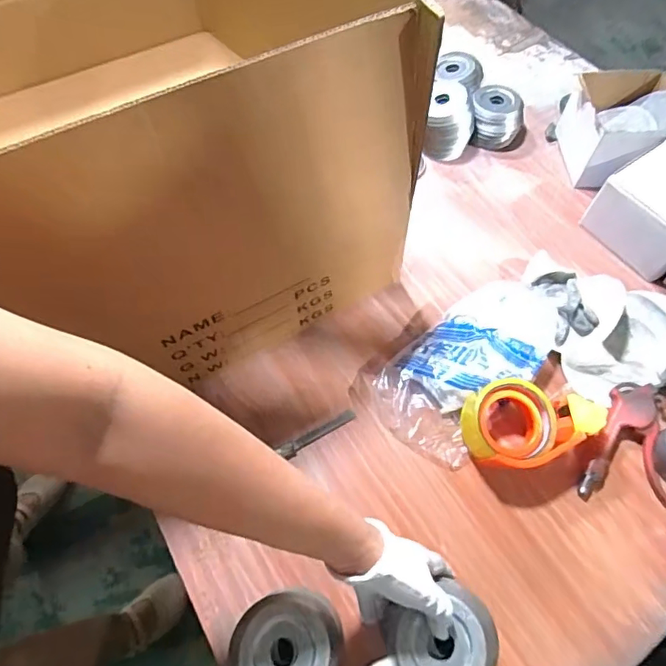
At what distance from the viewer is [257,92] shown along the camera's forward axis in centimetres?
39.2

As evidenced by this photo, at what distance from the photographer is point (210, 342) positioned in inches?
22.73

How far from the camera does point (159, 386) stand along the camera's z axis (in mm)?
327

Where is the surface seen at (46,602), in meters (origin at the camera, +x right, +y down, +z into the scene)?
(-0.641, 0.600, 1.217)

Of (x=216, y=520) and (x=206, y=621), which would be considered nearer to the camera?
(x=216, y=520)

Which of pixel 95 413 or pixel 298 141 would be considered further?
pixel 298 141

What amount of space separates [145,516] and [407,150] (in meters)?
1.147

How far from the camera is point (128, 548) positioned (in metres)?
1.271

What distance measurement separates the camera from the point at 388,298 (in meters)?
0.713

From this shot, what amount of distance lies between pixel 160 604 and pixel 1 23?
1198 millimetres

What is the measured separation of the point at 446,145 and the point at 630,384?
45.5 centimetres

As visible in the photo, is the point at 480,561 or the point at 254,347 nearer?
the point at 480,561

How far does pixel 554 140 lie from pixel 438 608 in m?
0.772

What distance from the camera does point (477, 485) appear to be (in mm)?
599

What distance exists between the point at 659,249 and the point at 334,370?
1.551 feet

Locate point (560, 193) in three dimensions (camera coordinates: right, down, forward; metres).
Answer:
(0.368, -0.226, 0.808)

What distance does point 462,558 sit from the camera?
0.572 metres

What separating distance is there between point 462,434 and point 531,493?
0.098m

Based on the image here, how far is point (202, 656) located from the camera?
120.0cm

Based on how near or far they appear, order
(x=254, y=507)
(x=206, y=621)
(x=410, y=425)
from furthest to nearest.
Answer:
(x=410, y=425) > (x=206, y=621) > (x=254, y=507)

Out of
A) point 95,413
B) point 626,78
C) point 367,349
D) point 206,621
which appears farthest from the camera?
point 626,78

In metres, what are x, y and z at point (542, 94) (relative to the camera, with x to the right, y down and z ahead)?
(0.440, -0.502, 1.038)

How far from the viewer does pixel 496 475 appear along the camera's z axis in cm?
60.0
